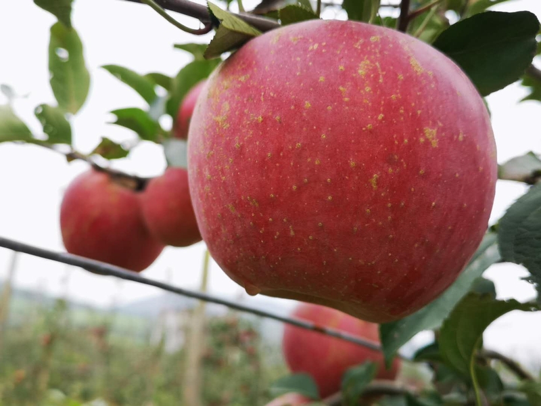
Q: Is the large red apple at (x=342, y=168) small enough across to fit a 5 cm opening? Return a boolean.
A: False
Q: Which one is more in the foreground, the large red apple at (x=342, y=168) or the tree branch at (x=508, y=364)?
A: The large red apple.
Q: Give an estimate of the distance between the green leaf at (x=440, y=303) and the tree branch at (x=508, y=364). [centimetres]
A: About 10.3 cm.
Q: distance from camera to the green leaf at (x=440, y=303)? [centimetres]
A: About 25.9 cm.
